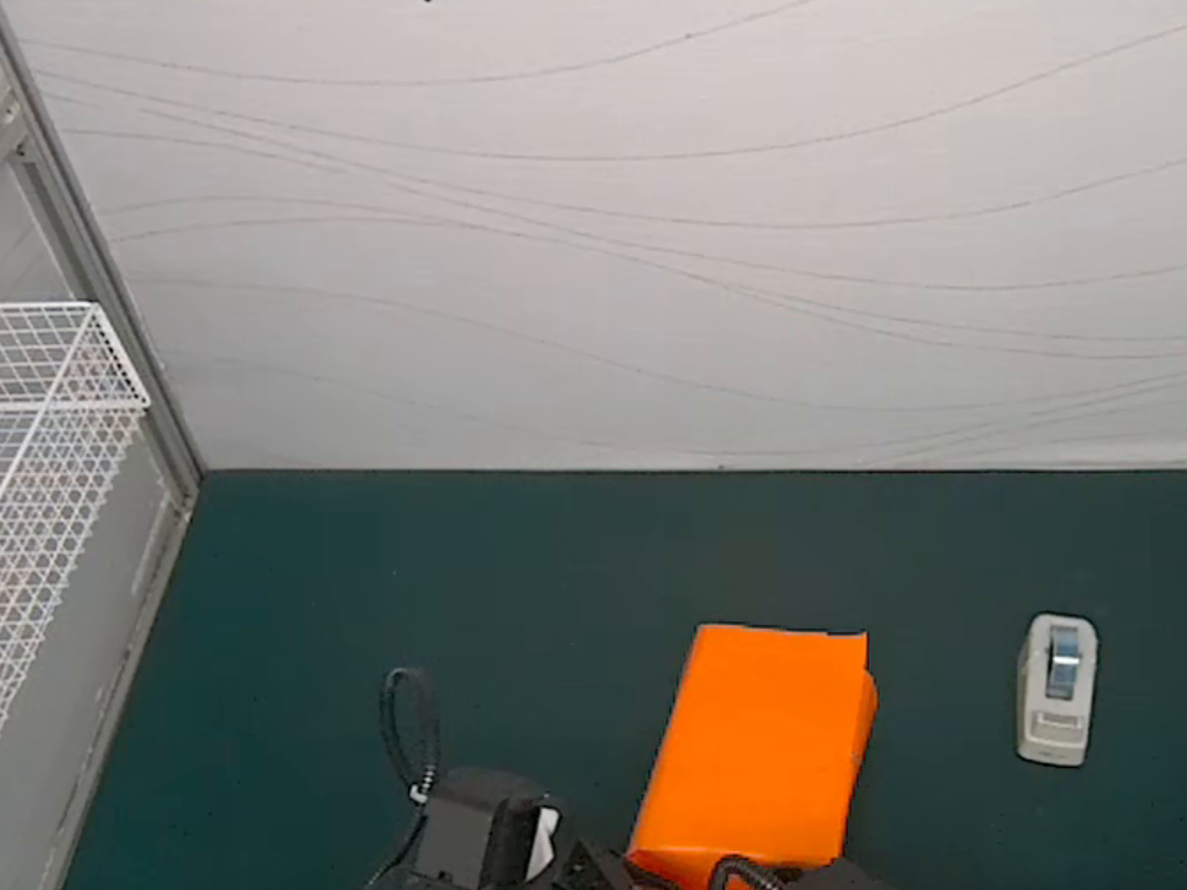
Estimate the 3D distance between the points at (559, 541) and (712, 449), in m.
0.183
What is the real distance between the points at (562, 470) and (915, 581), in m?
0.362
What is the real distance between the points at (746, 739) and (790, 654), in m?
0.090
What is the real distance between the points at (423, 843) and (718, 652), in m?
0.368
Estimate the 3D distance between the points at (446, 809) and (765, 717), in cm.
33.5
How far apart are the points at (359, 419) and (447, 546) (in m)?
0.155
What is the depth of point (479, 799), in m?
0.706
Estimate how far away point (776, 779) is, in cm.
94.9
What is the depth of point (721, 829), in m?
0.920
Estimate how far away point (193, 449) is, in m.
1.243
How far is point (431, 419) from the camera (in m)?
1.233
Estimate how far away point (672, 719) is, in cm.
98.1
